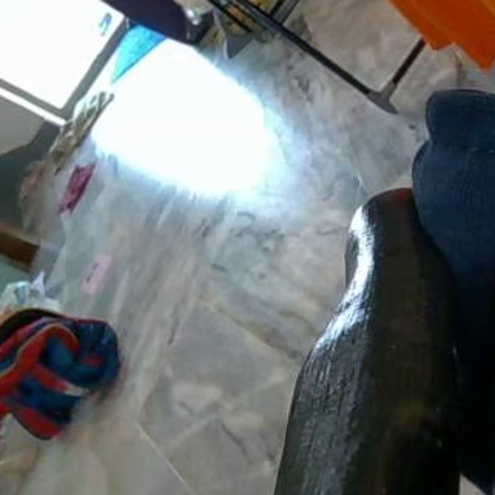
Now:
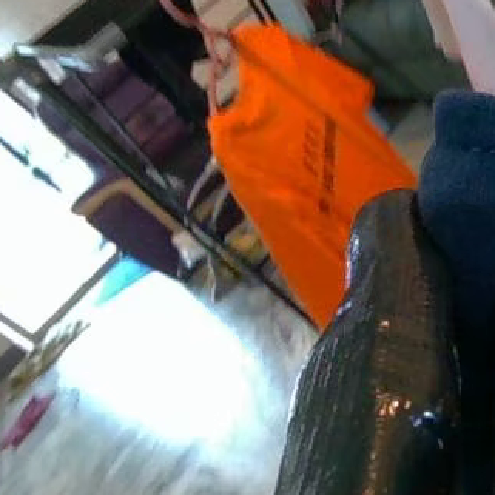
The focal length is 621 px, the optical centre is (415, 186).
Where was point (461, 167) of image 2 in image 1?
on the gripper
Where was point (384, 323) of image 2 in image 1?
on the gripper
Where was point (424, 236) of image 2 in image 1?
on the gripper
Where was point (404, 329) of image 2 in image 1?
on the gripper
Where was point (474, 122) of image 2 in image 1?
on the gripper
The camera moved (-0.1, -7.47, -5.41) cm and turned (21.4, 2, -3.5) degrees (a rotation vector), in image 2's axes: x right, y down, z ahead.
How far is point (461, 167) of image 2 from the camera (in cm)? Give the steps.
Same point in image 1: it moves with the camera, so can't triangulate
Depth ~ 7.8 cm
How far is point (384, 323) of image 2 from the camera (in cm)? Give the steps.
Same point in image 1: it moves with the camera, so can't triangulate
Depth ~ 6.3 cm
